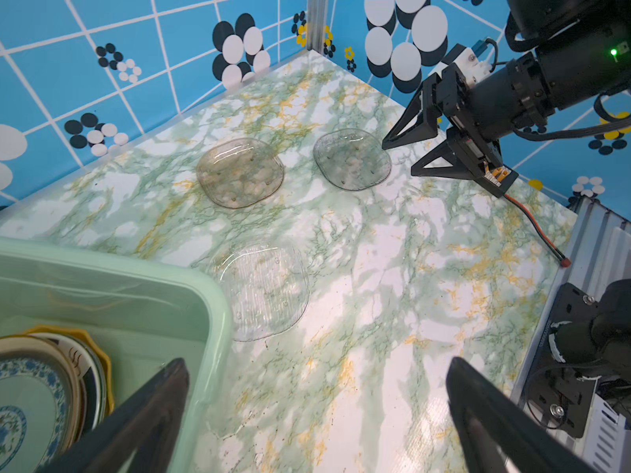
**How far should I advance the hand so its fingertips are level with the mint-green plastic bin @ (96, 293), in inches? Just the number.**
4.7

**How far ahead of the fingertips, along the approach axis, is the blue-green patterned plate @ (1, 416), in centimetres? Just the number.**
9.0

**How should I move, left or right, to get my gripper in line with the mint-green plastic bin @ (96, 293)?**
left

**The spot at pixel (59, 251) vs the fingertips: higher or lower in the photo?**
Higher

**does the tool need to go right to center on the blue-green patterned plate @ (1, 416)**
No

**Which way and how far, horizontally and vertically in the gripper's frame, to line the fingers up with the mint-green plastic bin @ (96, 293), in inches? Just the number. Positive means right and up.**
-7.5, -2.7

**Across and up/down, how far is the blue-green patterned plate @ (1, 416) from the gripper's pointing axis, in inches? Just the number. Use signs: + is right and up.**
-12.0, -7.4

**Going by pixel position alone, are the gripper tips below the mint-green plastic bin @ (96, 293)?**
Yes

